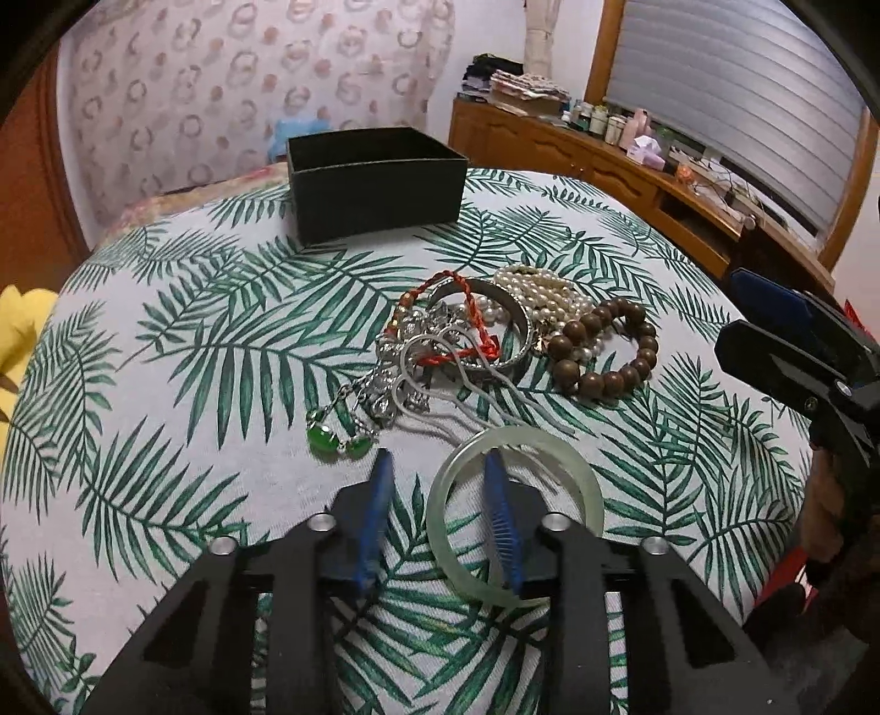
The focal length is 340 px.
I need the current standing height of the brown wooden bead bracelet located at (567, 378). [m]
0.019 meters
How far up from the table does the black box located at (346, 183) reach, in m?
0.057 meters
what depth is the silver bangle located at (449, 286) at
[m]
0.181 meters
